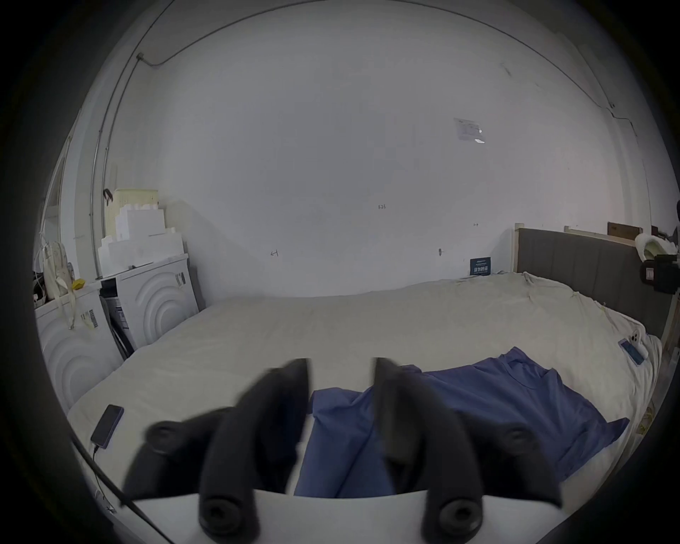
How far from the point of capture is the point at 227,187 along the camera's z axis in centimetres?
106.0

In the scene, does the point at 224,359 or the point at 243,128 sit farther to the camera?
the point at 243,128

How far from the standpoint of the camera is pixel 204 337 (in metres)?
0.670

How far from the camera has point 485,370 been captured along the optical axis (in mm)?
368

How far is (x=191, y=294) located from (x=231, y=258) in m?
0.366

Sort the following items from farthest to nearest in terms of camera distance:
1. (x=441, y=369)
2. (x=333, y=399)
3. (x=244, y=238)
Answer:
(x=244, y=238) → (x=441, y=369) → (x=333, y=399)

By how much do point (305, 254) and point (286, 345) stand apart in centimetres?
62.4

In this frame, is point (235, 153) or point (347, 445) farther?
point (235, 153)

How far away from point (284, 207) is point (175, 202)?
0.896 meters

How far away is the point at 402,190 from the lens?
40.93 inches

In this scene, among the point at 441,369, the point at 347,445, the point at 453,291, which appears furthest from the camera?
the point at 453,291

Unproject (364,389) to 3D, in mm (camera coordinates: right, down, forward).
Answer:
(55, 270, 413)

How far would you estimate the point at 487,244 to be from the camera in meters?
1.085

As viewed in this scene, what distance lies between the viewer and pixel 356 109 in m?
0.928

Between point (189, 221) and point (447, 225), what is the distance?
5.561 feet

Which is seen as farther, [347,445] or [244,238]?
[244,238]

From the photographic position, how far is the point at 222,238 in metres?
1.137

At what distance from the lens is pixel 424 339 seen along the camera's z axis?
0.577 meters

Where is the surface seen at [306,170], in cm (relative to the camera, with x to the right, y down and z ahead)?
(-19.0, -57.6, 103.0)

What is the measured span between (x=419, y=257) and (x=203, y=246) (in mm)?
1391

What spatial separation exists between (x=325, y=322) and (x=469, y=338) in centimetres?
53.1

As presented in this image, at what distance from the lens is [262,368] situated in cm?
50.7

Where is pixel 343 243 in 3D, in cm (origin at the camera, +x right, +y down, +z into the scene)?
(1.5, -16.4, 111.9)
